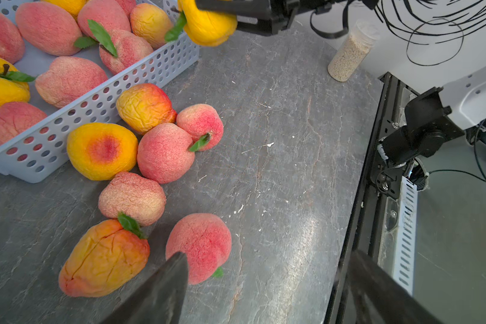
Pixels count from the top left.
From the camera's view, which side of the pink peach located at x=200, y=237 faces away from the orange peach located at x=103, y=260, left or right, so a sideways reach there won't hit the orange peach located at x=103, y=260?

Right.

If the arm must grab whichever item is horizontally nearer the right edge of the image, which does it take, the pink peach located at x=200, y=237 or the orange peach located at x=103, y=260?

The pink peach.

